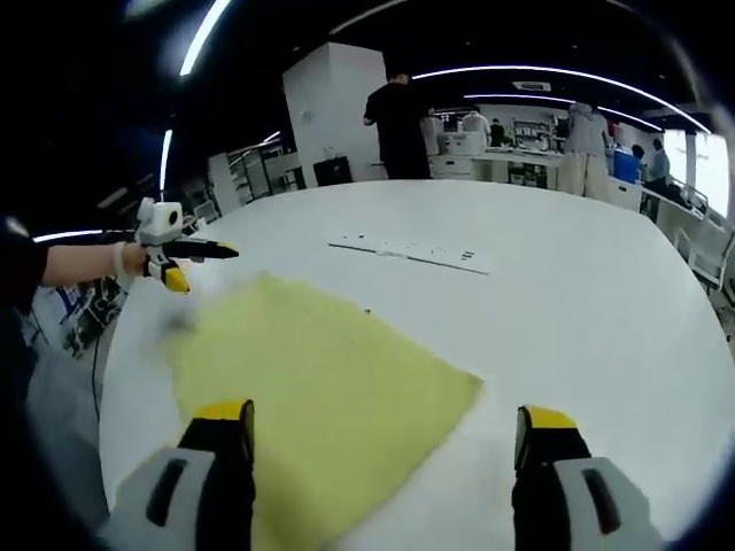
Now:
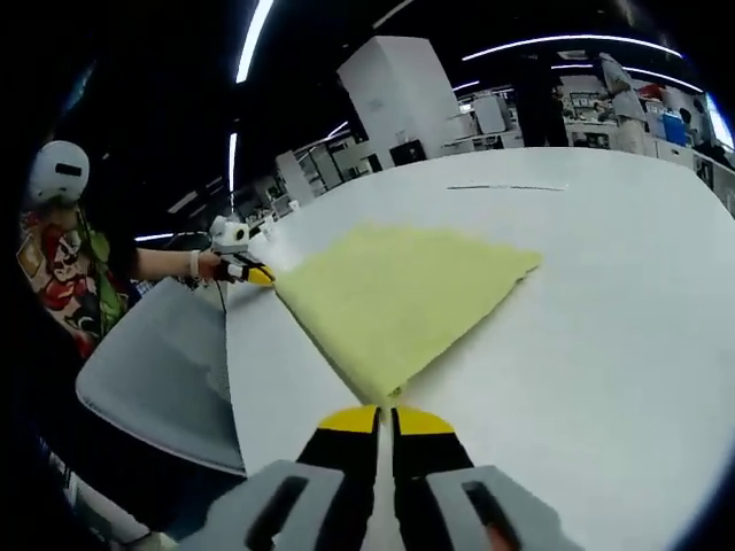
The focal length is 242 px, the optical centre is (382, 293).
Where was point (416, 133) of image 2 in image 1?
[345, 150]
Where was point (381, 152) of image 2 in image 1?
[307, 166]
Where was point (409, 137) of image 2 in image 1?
[337, 153]
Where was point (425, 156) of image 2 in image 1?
[350, 176]
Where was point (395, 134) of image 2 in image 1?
[323, 149]
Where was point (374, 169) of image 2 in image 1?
[298, 184]
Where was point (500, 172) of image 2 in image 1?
[404, 222]
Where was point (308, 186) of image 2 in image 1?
[234, 193]
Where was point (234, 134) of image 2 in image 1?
[169, 131]
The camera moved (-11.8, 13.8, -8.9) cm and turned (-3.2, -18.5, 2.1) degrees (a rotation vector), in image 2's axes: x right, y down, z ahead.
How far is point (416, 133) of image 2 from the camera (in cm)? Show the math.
Same point in image 1: (345, 150)
Lens distortion: too large to triangulate
Depth by eye ≈ 233.7 cm
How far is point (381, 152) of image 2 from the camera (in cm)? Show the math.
Same point in image 1: (307, 166)
Lens distortion: too large to triangulate
Depth by eye ≈ 288.7 cm
